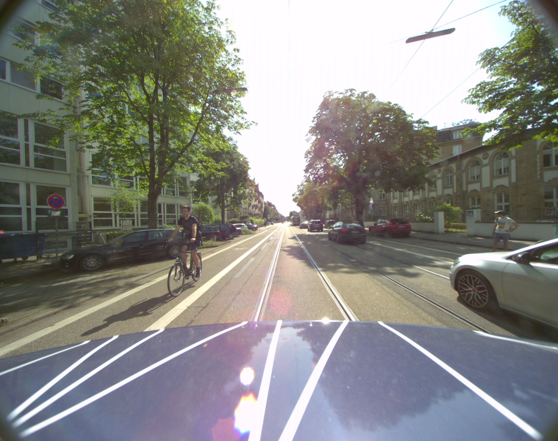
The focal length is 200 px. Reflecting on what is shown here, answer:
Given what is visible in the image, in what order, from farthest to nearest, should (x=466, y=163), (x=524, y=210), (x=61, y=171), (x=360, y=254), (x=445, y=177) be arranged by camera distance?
(x=445, y=177)
(x=466, y=163)
(x=524, y=210)
(x=61, y=171)
(x=360, y=254)

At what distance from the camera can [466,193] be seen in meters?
20.6

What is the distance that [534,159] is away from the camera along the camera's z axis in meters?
15.1

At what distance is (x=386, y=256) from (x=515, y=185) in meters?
17.1

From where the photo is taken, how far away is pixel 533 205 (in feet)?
50.0

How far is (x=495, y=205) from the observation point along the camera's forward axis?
58.9 feet

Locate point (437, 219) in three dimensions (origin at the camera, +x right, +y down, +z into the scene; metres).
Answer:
(13.33, -0.24, 16.59)

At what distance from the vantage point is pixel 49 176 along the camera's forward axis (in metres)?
11.9

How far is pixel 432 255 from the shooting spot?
28.4 feet

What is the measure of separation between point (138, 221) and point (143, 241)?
558 inches

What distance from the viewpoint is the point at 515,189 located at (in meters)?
16.2

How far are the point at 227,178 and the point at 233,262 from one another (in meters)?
18.9

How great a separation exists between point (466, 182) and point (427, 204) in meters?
6.08

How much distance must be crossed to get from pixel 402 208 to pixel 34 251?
3895 cm

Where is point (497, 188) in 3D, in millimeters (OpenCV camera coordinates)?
(19357, -3058, 17454)

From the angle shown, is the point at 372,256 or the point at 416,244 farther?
the point at 416,244

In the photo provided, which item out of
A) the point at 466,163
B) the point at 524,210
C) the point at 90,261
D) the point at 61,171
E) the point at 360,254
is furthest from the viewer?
the point at 466,163

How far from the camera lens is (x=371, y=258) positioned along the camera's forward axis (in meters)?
8.25

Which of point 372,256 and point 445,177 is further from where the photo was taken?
point 445,177

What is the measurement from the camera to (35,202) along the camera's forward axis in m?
11.5

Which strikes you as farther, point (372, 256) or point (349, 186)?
point (349, 186)

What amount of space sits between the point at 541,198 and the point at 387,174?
11310 mm

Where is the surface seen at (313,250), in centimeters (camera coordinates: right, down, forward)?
(183, 152, 1060)
